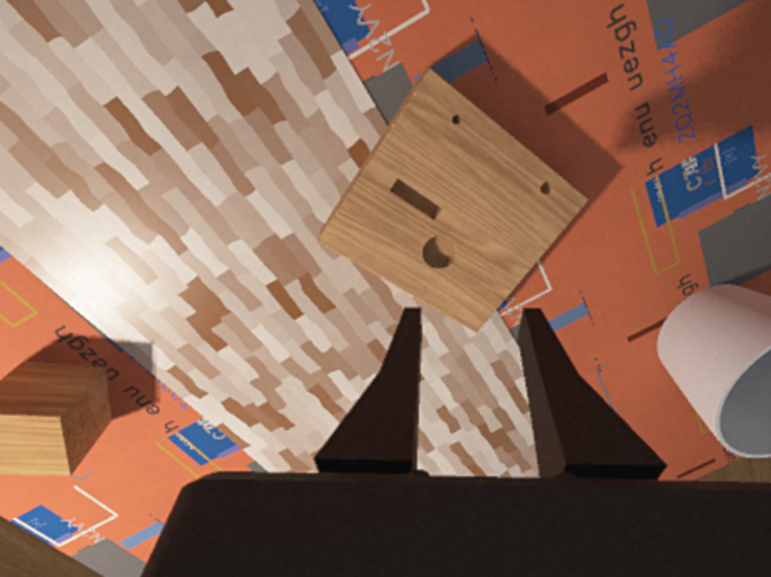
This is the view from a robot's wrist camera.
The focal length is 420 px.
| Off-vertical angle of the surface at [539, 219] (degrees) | 90 |
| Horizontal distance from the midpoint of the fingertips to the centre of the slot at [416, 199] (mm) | 32 |
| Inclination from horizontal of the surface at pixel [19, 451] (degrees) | 0 |
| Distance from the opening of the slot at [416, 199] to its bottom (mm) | 8 |
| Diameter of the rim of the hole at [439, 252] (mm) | 20 |
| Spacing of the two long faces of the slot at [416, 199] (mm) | 8 |
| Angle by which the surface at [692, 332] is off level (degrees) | 80 |
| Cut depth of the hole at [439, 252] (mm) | 8 |
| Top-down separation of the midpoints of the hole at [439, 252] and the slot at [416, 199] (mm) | 32 |
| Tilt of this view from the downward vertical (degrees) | 27 |
